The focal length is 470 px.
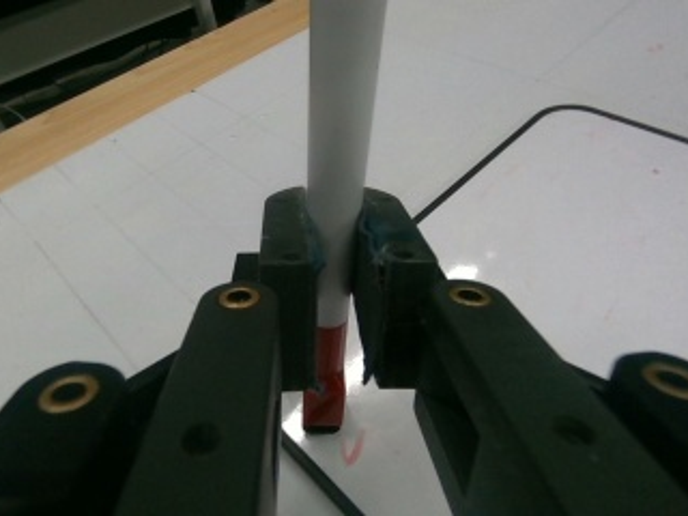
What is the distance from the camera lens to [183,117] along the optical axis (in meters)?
0.25

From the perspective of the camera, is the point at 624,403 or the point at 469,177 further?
the point at 469,177

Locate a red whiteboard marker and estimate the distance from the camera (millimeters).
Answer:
(338, 181), 94 millimeters

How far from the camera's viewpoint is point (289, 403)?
136 mm

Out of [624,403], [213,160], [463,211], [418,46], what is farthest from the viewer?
[418,46]

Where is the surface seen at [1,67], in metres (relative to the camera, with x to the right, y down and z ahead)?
(-0.947, -0.527, 1.203)

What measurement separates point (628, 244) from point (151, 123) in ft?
0.76

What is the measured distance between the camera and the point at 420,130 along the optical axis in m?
0.23

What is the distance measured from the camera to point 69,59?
1.33m

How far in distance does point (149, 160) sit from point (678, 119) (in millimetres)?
251

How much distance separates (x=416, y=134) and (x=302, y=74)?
3.52 inches

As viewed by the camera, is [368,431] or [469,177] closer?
[368,431]

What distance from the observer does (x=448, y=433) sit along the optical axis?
77mm

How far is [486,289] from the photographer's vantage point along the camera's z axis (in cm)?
8.1

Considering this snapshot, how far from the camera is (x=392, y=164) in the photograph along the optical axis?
0.708ft

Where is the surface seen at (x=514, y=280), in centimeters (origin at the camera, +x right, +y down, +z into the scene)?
(5.8, 0.8, 16.6)

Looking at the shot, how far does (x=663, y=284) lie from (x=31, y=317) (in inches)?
8.81

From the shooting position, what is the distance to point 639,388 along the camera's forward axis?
0.06 meters
